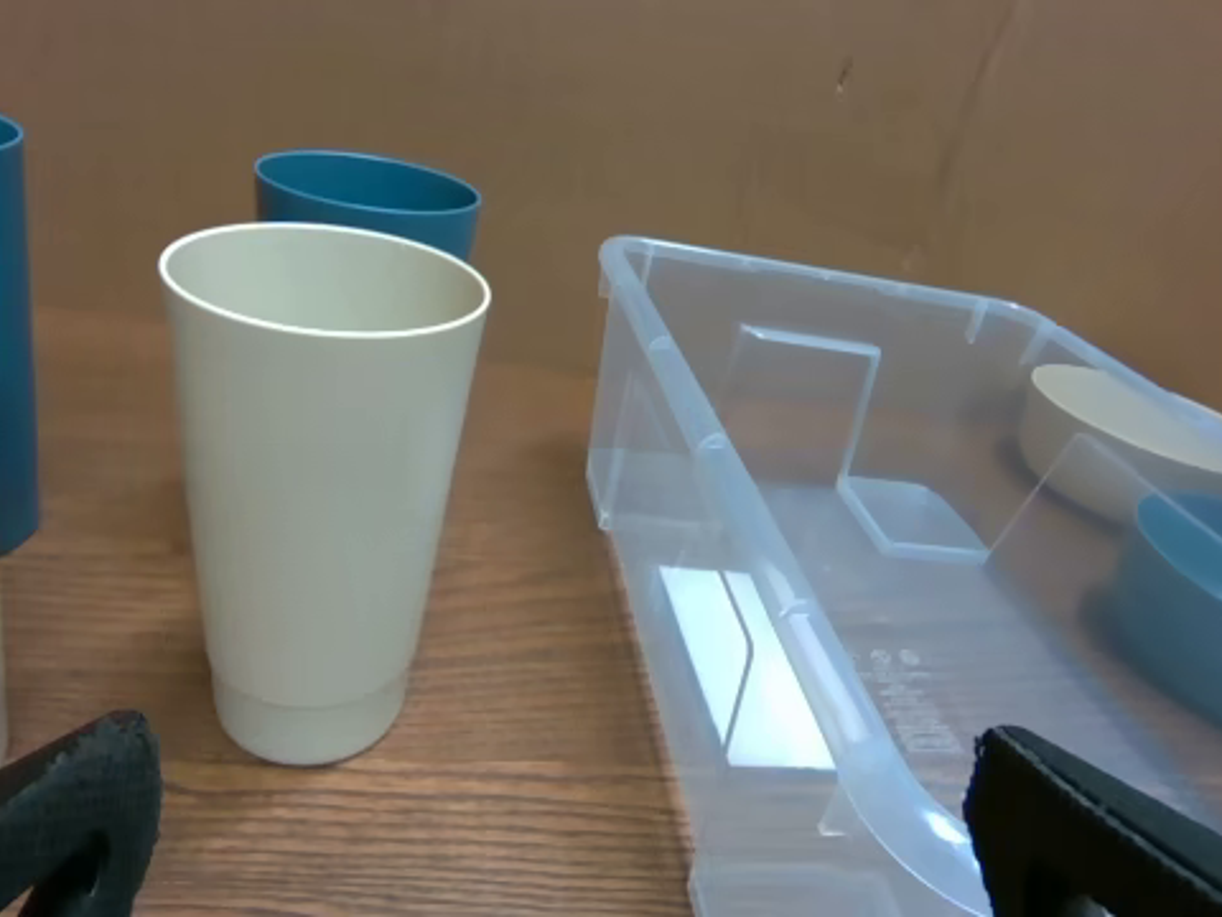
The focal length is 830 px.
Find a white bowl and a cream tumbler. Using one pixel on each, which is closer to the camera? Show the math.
White bowl: at (1080, 398), depth ≈ 45.0 cm
Cream tumbler: at (339, 526), depth ≈ 22.9 cm
Comparison: 22.9 < 45.0
Answer: cream tumbler
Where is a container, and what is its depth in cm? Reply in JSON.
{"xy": [887, 597], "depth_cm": 44.0}
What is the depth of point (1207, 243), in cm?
64.6
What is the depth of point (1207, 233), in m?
0.640
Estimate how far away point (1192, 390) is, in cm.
72.1
